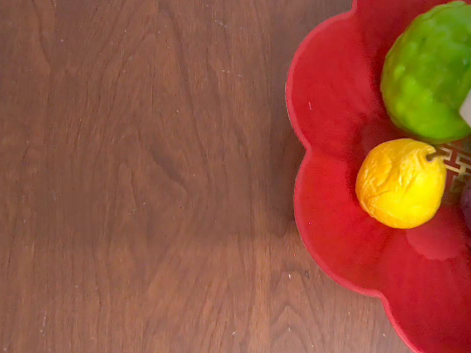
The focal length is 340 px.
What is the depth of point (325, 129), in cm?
21.6
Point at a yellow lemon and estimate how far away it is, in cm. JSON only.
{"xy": [401, 182], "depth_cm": 19.7}
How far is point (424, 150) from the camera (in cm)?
19.8
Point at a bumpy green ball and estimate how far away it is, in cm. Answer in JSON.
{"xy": [441, 52], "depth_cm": 19.3}
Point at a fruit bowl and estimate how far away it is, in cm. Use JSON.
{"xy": [455, 319], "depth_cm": 19.7}
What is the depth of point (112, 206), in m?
0.230
